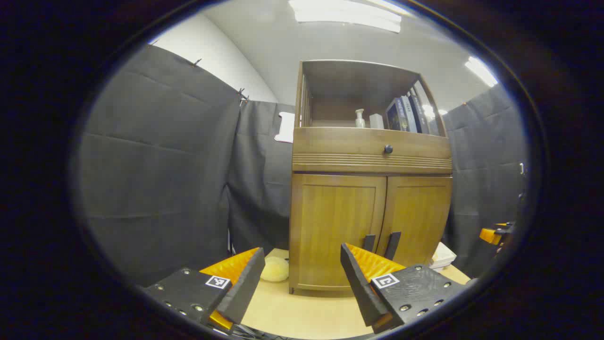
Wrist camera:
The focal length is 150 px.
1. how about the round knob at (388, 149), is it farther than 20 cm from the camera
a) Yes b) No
a
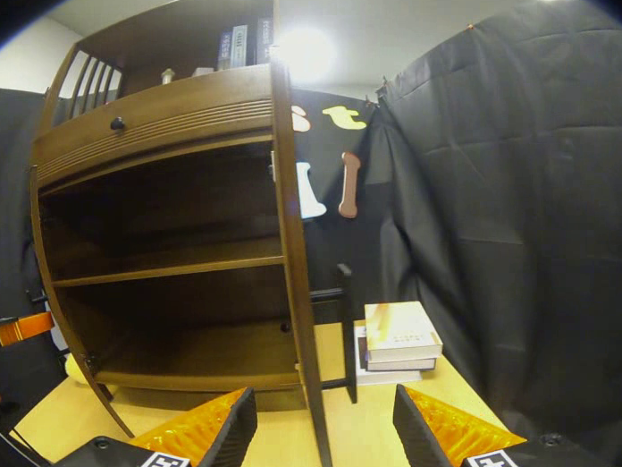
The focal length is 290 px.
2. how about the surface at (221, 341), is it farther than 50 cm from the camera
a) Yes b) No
a
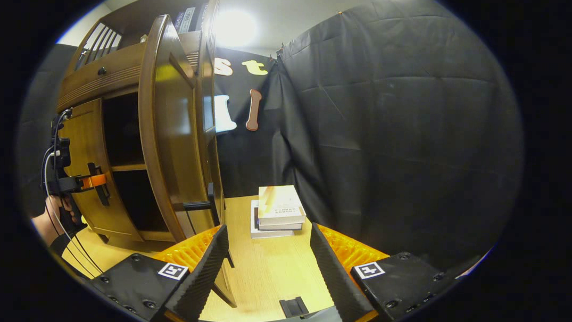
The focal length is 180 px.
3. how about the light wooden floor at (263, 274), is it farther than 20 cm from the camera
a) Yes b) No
a
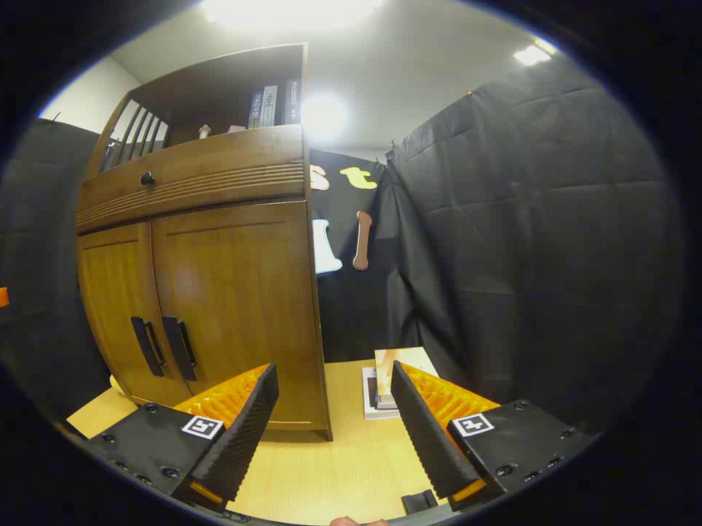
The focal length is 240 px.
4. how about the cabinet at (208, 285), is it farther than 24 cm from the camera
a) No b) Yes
b
